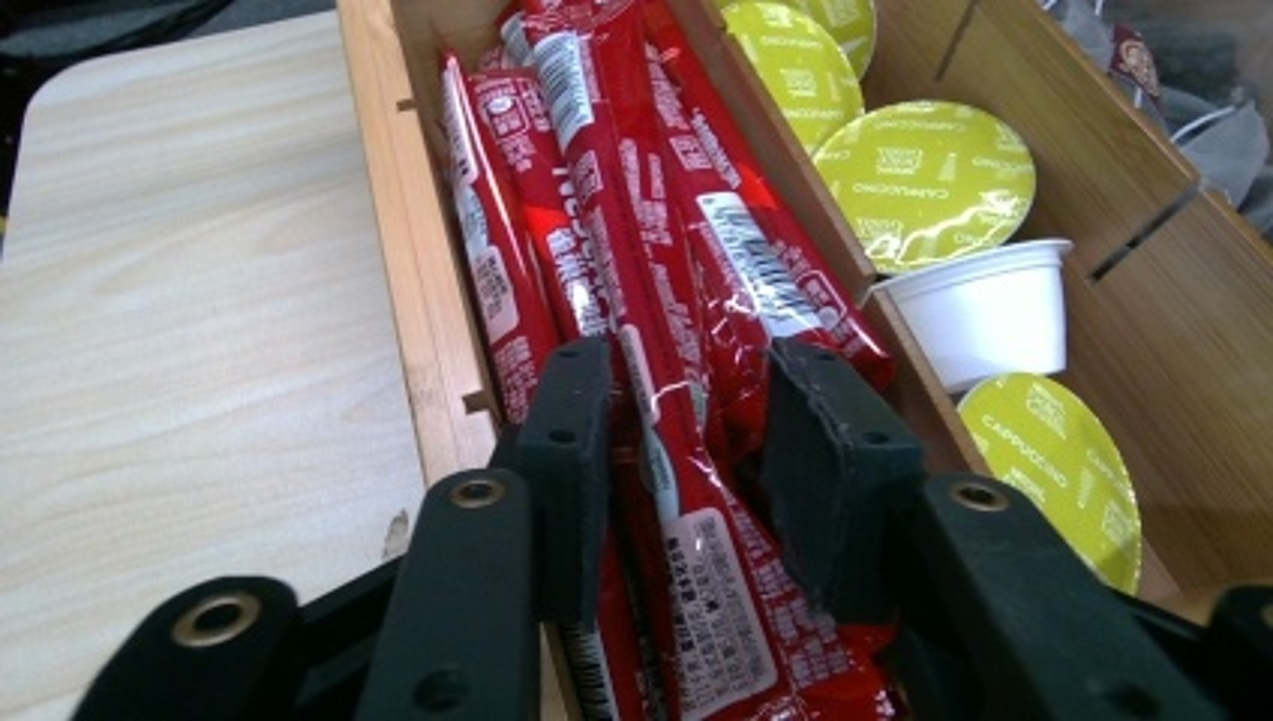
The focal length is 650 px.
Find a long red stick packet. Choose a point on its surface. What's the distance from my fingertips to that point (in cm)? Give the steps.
Where the fingertips would meet: pixel (692, 404), depth ≈ 11.4 cm
Long red stick packet: pixel (517, 325), depth ≈ 11.8 cm
Ahead = object depth − fingertip depth = 11.8 − 11.4 = 0.4 cm
Right of the fingertips ≈ -3.1 cm
Down from the fingertips ≈ -1.4 cm
Total distance = √(ahead² + right² + down²) = √(0.4² + (-3.1)² + (-1.4)²) = 3.4 cm
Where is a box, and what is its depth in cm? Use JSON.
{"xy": [1169, 262], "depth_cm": 13.1}
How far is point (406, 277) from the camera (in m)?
0.116
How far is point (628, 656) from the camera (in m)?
0.099
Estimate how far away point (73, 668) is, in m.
0.155
